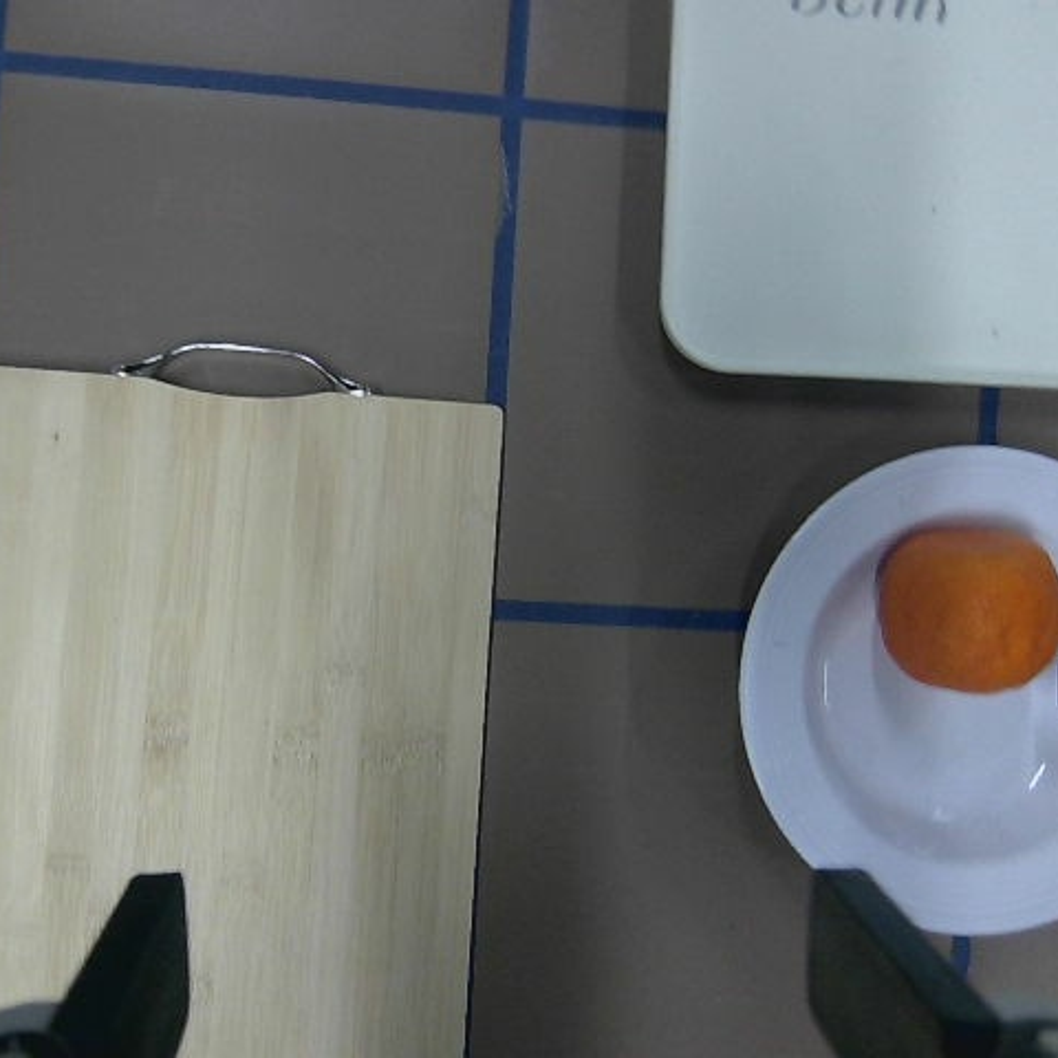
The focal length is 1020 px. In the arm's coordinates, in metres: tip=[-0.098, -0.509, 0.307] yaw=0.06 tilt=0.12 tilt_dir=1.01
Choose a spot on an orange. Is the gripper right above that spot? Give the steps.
Orange: at (968, 594)
Going straight down, the gripper lands at: (390, 655)
Offset right in the image ≈ 0.240 m
Offset up in the image ≈ 0.028 m
Image right, in the arm's axes = (cos(yaw), sin(yaw)) = (cos(0.06), sin(0.06)) = (0.998, 0.060)
Image up, in the arm's axes = (-sin(yaw), cos(yaw)) = (-0.060, 0.998)
Move = offset right * image right + offset up * image up = 0.240 * (0.998, 0.060) + 0.028 * (-0.060, 0.998) = (0.238, 0.042) m
Target = tip + move = (-0.098, -0.509) + (0.238, 0.042) = (0.140, -0.467) m
Distance to move = sqrt(0.238^2 + 0.042^2) = 0.242 m
Lined up (within 0.02 m)? 0.242 >= 0.02, so no
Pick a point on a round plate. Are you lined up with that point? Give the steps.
Round plate: at (968, 799)
Going straight down, the gripper lands at: (390, 655)
Offset right in the image ≈ 0.266 m
Offset up in the image ≈ -0.070 m
Image right, in the arm's axes = (cos(yaw), sin(yaw)) = (cos(0.06), sin(0.06)) = (0.998, 0.060)
Image up, in the arm's axes = (-sin(yaw), cos(yaw)) = (-0.060, 0.998)
Move = offset right * image right + offset up * image up = 0.266 * (0.998, 0.060) + (-0.070) * (-0.060, 0.998) = (0.270, -0.054) m
Target = tip + move = (-0.098, -0.509) + (0.270, -0.054) = (0.172, -0.563) m
Distance to move = sqrt(0.270^2 + (-0.054)^2) = 0.275 m
Lined up (within 0.02 m)? 0.275 >= 0.02, so no
